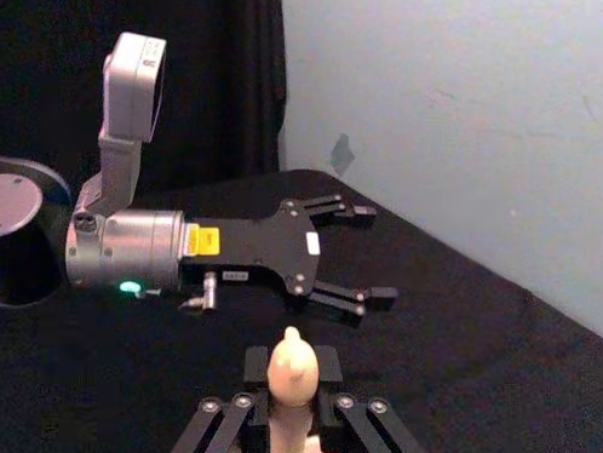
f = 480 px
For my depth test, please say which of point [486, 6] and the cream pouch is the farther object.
No cream pouch in view.
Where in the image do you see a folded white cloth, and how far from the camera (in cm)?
Not visible.
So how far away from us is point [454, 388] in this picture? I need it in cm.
40.0 cm.
